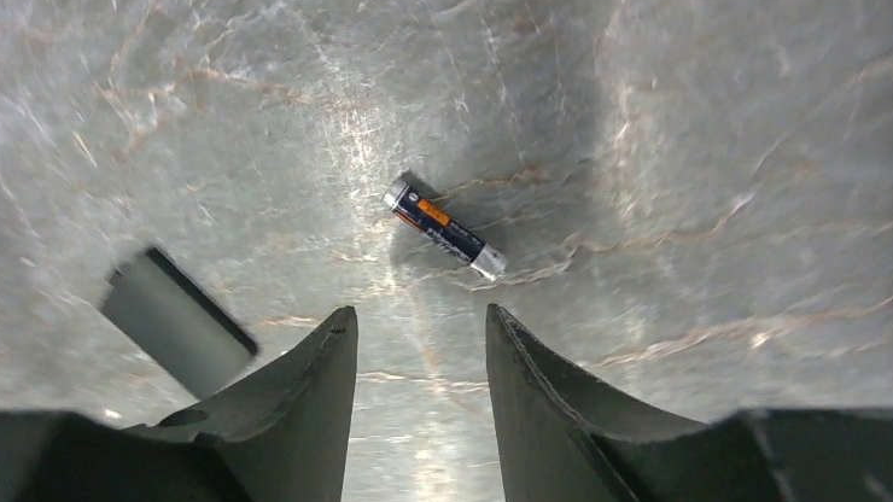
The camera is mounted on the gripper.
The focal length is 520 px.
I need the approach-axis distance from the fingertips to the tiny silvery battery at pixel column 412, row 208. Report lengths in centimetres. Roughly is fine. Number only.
3
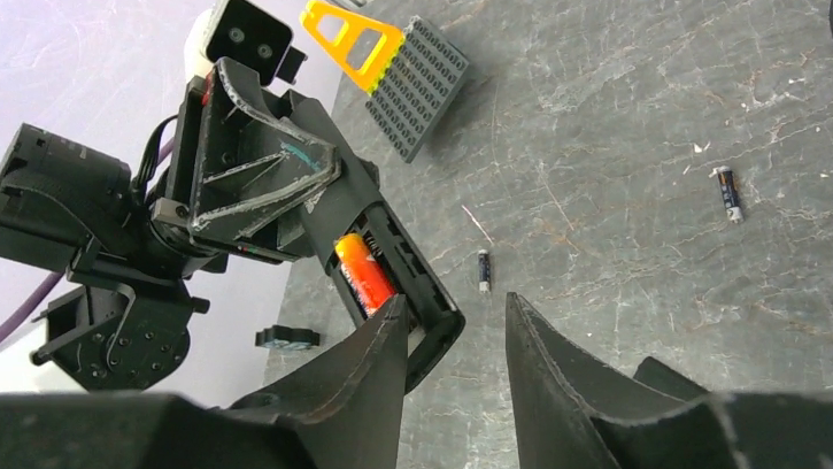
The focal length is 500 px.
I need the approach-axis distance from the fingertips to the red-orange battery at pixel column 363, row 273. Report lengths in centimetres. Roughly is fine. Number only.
2
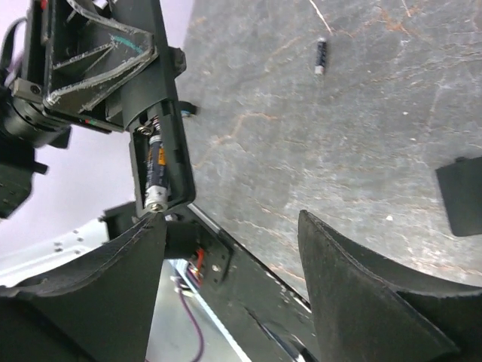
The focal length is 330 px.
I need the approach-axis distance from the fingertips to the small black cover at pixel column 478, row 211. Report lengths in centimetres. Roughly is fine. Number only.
5
